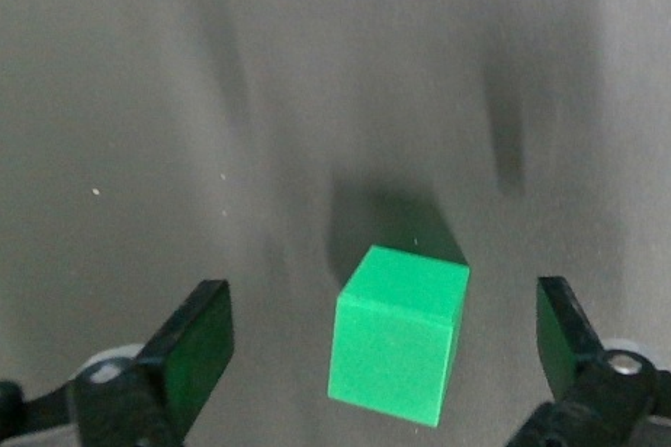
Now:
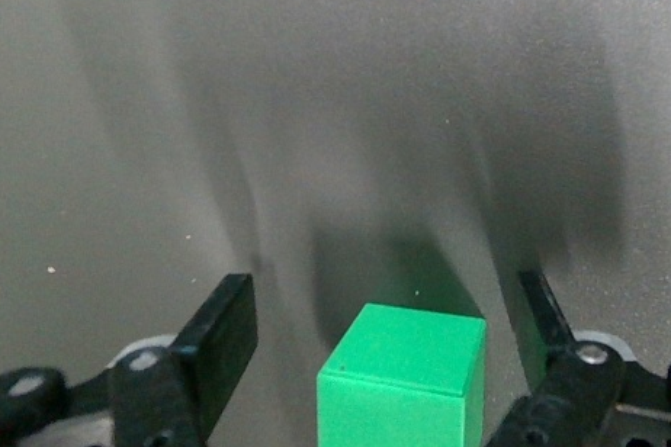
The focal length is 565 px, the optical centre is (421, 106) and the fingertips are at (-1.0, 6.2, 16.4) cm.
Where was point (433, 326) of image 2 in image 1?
[427, 270]
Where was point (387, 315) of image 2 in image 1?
[389, 254]
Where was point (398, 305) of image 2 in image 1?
[398, 249]
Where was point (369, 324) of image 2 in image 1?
[375, 261]
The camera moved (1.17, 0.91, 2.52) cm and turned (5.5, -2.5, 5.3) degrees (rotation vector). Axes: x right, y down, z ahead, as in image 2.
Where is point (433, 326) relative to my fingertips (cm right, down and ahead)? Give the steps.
Match in image 1: (427, 270)
Lens distortion: small
Without the rotation = (427, 270) rotated by (-5.5, 2.5, -5.3) degrees = (471, 329)
Disparity in x = 471 − 433 = 38 px
Pixels from centre = 471 − 421 = 50 px
Depth = (focal length × move right − pixels from centre × move ahead) ÷ disparity = (565 × 1.17 − 50 × 2.52) ÷ 38 = (661.05 − 126) ÷ 38 = 535.05 ÷ 38 = 14.1 cm
Right of the camera = (x − centre x) × depth ÷ focal length = (433 − 421) × 14.1 ÷ 565 = 0.3 cm
Down from the camera = (y − centre y) × depth ÷ focal length = (326 − 106) × 14.1 ÷ 565 = 5.5 cm
Offset = (right, down, depth) − fingertips = (0.3, 5.5, 14.1) − (-1.0, 6.2, 16.4) = (1.3, -0.7, -2.3) cm
Between the fingers? yes
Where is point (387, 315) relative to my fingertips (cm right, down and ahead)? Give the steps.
Match in image 1: (389, 254)
Lens distortion: small
Without the rotation = (389, 254) rotated by (-5.5, 2.5, -5.3) degrees = (430, 315)
Disparity in x = 430 − 387 = 43 px
Pixels from centre = 430 − 421 = 9 px
Depth = (focal length × move right − pixels from centre × move ahead) ÷ disparity = (565 × 1.17 − 9 × 2.52) ÷ 43 = (661.05 − 22.68) ÷ 43 = 638.37 ÷ 43 = 14.8 cm
Right of the camera = (x − centre x) × depth ÷ focal length = (387 − 421) × 14.8 ÷ 565 = -0.9 cm
Down from the camera = (y − centre y) × depth ÷ focal length = (315 − 106) × 14.8 ÷ 565 = 5.5 cm
Offset = (right, down, depth) − fingertips = (-0.9, 5.5, 14.8) − (-1.0, 6.2, 16.4) = (0.1, -0.7, -1.6) cm
Between the fingers? yes
